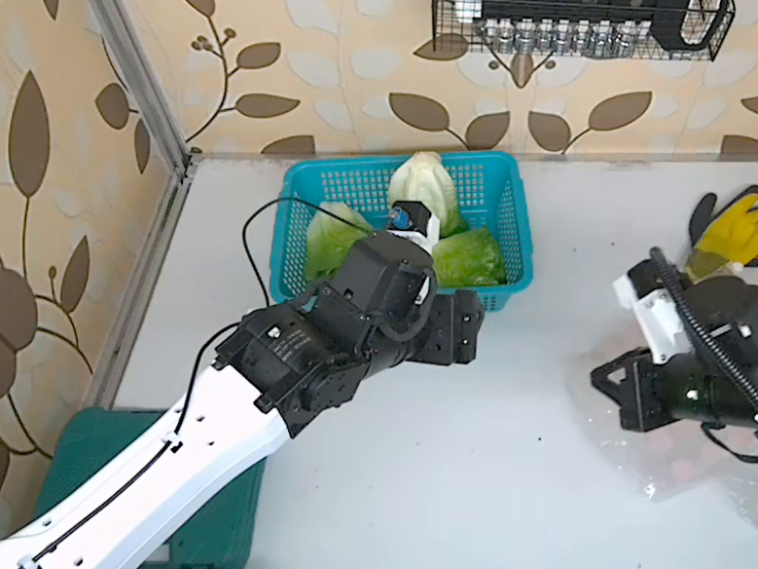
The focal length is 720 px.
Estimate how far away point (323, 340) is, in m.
0.51
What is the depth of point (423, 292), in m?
0.66
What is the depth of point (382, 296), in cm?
54.0
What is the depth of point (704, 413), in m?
0.60
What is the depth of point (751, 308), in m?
0.53
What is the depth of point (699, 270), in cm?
105.7
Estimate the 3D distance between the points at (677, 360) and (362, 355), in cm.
28.0
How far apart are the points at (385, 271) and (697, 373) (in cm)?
27.9
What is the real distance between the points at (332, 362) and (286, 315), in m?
0.06
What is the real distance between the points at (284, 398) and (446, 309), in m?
0.20
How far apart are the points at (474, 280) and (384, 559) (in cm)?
51.8
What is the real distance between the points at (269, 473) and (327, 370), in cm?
47.7
